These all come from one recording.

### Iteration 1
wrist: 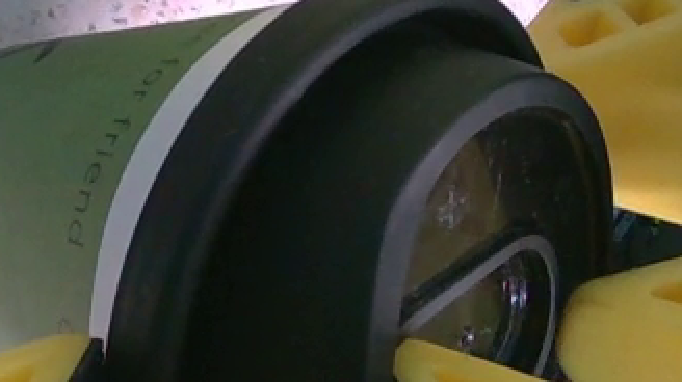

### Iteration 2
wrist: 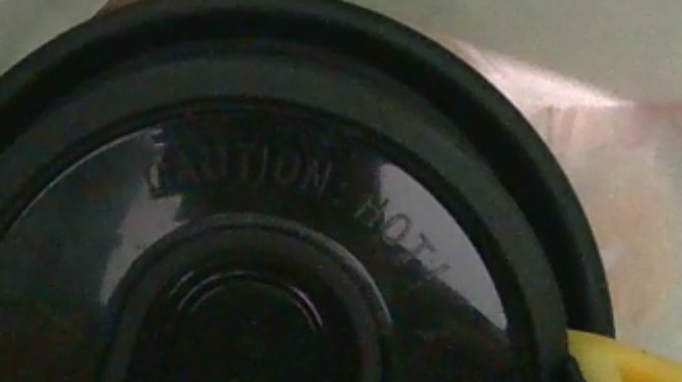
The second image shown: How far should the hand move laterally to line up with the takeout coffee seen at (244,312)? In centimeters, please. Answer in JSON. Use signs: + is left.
{"left_cm": -0.1}
